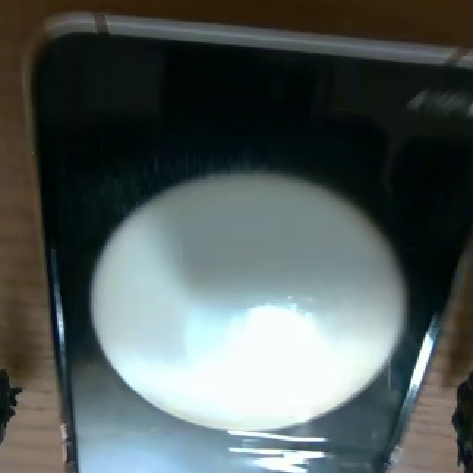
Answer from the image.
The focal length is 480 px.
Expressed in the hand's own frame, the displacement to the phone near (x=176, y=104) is 8 mm to the left, 58 mm up and 1 mm forward.
